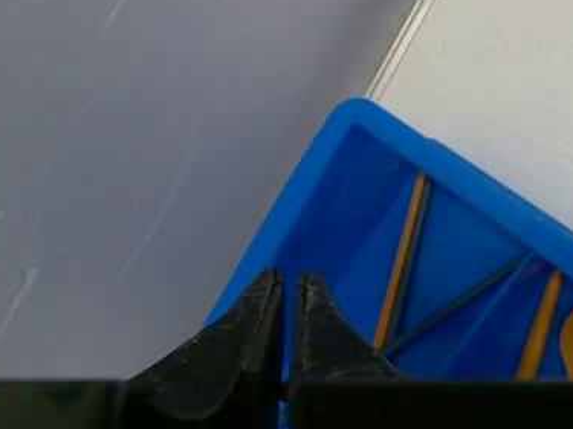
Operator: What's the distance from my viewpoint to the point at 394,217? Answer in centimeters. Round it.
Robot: 31
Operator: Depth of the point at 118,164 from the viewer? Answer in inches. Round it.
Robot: 11
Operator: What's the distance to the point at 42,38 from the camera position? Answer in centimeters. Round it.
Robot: 21
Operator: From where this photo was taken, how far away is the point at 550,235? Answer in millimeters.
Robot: 191
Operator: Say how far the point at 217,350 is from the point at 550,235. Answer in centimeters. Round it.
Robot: 14
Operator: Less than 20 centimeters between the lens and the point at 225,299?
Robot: no
